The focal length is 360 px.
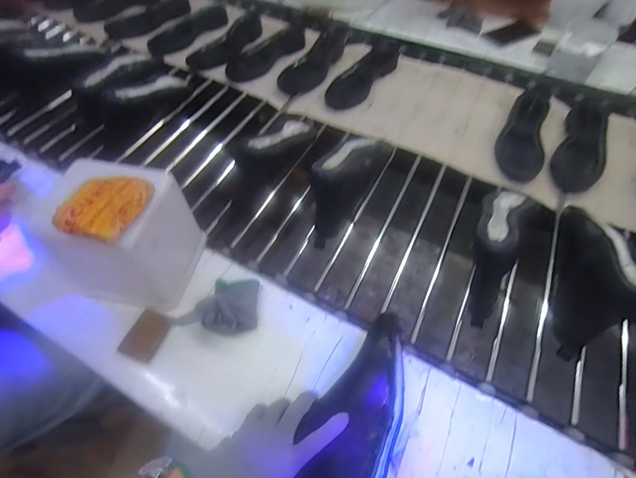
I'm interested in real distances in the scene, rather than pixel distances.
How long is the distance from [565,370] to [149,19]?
1342 millimetres

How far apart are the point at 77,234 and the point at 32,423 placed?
0.426 meters

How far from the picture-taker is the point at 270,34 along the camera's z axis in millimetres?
1053

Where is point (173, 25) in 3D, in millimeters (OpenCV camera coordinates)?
(-431, -635, 1086)

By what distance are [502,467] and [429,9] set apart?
45.66 inches

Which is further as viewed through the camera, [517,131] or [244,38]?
[244,38]

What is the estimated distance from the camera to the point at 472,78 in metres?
0.962

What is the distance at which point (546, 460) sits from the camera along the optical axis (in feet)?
1.464

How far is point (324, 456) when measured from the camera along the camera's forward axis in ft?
1.247

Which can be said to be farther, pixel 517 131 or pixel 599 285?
pixel 517 131

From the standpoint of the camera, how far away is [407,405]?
476 mm

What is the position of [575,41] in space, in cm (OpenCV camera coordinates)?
(66.4, -50.9, 94.0)

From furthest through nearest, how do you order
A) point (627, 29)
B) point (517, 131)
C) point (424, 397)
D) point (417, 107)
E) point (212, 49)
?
point (627, 29)
point (212, 49)
point (417, 107)
point (517, 131)
point (424, 397)

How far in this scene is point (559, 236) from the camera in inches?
26.35

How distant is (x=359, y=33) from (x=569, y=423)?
105.5cm

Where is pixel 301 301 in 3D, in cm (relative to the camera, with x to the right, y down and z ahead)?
(-2.5, 9.7, 56.4)

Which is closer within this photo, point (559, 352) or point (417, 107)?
point (559, 352)

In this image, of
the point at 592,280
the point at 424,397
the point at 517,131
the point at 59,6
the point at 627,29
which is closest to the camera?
the point at 424,397

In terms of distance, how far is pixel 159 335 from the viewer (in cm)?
52.4

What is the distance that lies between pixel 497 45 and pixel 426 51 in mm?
191

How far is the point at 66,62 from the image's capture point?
910 mm

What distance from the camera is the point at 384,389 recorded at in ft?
1.360

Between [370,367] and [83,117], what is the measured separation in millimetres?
891
